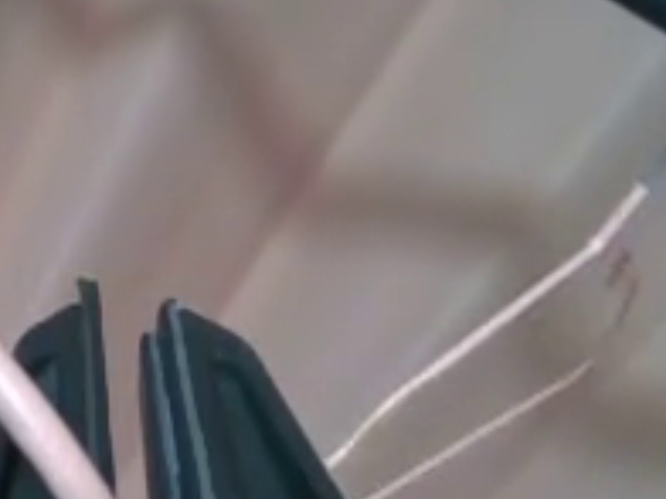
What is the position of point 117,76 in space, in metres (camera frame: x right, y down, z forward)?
(-0.117, -0.095, 0.608)

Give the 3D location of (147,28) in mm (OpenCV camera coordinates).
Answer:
(-98, -117, 595)

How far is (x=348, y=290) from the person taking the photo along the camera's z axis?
0.614 metres

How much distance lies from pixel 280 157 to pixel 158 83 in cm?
7.9

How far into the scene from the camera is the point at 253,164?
599mm

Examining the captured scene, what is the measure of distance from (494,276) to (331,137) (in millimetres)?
114

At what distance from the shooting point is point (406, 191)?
588 mm

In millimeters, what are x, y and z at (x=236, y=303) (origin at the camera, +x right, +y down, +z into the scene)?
(-55, 31, 633)

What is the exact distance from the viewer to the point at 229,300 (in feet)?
2.074

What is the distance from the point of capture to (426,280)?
615 millimetres

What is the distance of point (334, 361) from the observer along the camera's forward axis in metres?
0.634

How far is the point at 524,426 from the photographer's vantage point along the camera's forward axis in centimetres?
62.9

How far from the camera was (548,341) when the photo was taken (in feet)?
2.014

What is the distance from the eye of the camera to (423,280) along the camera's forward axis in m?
0.615

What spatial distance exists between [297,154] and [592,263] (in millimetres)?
154

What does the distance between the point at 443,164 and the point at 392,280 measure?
0.226ft

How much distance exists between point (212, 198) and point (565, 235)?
179 millimetres
